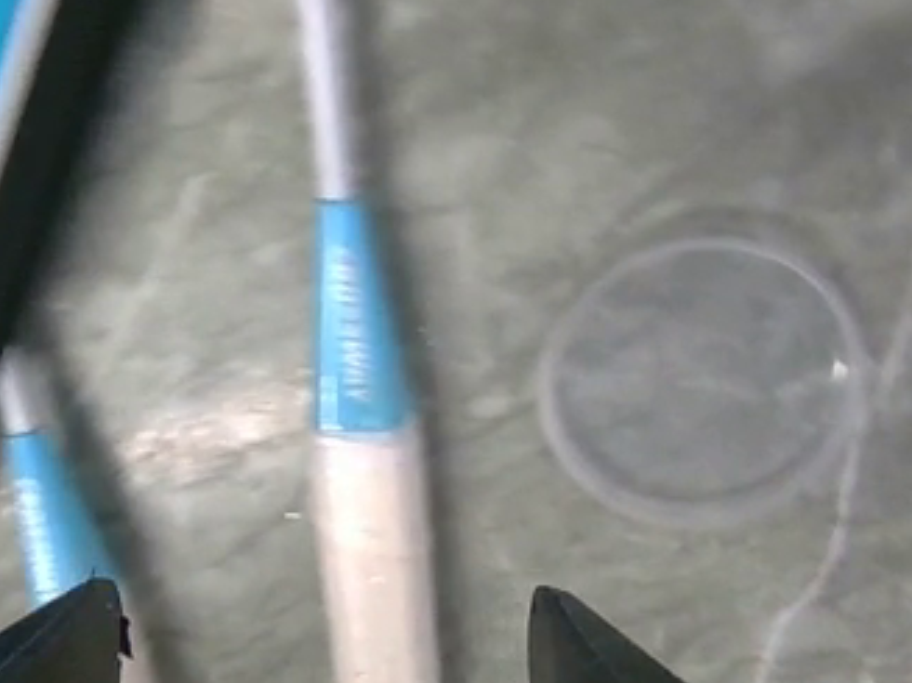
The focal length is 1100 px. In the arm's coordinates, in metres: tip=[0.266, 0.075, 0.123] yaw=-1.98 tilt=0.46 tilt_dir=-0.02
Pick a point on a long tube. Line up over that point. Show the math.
Long tube: pixel (372, 505)
Spot straight below the gripper: (431, 344)
Gap right in the image ≈ -0.009 m
Gap up in the image ≈ -0.029 m
Image right, in the arm's axes = (cos(yaw), sin(yaw)) = (cos(-1.98), sin(-1.98)) = (-0.398, -0.917)
Image up, in the arm's axes = (-sin(yaw), cos(yaw)) = (0.917, -0.398)
Move = gap right × image right + gap up × image up = -0.009 × (-0.398, -0.917) + (-0.029) × (0.917, -0.398) = (-0.023, 0.020) m
Target = tip + move = (0.266, 0.075) + (-0.023, 0.020) = (0.243, 0.095) m
Length of the move = √((-0.023)² + 0.020²) = 0.030 m
Lined up to begin with (within 0.02 m)? 0.030 ≥ 0.02, so no
